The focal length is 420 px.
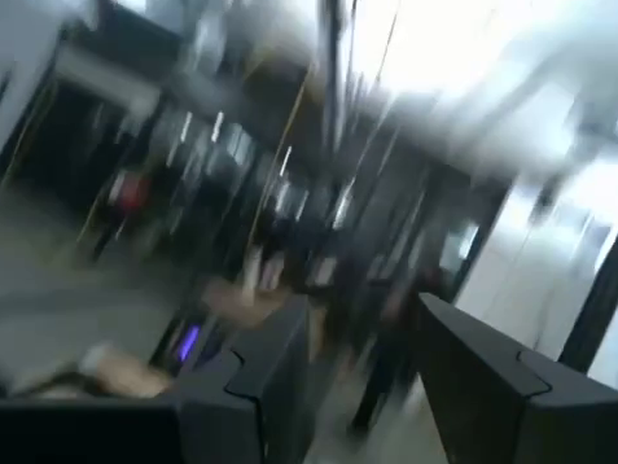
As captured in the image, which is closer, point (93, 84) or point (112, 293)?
point (112, 293)

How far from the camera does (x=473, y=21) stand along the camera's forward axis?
2.812 metres

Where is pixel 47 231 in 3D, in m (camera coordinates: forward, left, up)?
(4.522, 2.755, 0.006)

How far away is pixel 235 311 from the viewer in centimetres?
195.1

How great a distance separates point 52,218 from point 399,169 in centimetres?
370.2

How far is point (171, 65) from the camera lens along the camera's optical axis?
451.4 cm

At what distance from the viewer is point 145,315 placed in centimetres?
383.8

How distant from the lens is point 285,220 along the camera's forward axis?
446.2 centimetres

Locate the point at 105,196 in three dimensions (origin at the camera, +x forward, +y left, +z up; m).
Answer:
(4.523, 2.145, 0.376)

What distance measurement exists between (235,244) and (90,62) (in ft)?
7.889

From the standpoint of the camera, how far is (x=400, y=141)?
4429 millimetres

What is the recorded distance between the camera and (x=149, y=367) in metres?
2.574

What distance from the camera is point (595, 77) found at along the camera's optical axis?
8.747 feet

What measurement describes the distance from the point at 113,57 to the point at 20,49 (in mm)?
835

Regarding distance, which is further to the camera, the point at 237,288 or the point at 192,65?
the point at 192,65

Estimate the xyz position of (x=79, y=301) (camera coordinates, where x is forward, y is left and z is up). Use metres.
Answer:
(3.448, 1.847, -0.560)

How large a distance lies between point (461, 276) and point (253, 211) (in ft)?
7.695

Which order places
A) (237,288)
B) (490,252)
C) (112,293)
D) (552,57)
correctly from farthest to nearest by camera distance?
(490,252)
(112,293)
(552,57)
(237,288)

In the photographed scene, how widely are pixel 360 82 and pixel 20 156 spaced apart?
358.1cm

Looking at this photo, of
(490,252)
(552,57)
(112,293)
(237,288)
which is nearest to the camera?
(237,288)

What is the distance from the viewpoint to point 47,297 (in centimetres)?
321.9

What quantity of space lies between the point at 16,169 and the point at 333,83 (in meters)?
3.422
